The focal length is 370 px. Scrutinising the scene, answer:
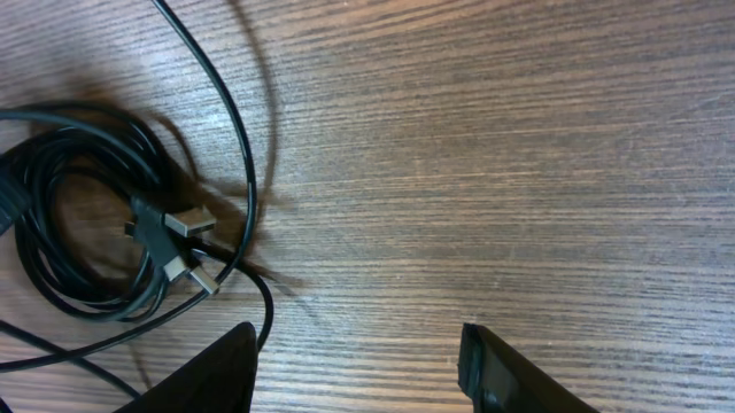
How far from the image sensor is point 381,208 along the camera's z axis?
0.145 metres

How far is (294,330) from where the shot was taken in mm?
169

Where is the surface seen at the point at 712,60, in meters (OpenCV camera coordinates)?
(0.102, -0.042, 0.108)

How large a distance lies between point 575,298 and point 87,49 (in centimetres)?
22.6

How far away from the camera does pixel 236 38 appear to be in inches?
5.68

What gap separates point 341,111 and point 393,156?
0.084ft

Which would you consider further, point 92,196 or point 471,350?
point 92,196

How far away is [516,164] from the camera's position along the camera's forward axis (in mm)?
128

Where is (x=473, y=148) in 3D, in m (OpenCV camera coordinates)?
(0.039, -0.020, 0.131)

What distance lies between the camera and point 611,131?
0.389 feet

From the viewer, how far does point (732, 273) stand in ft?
0.390

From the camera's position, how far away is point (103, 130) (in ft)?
0.511

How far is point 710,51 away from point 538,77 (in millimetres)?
46

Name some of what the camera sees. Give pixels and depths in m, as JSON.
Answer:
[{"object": "coil", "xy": [79, 230], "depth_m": 0.190}]

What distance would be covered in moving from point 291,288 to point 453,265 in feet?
0.232

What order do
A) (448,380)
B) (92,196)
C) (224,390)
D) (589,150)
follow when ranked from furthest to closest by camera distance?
1. (92,196)
2. (448,380)
3. (589,150)
4. (224,390)

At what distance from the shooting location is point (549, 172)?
0.126m

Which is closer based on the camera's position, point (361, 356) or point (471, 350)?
point (471, 350)
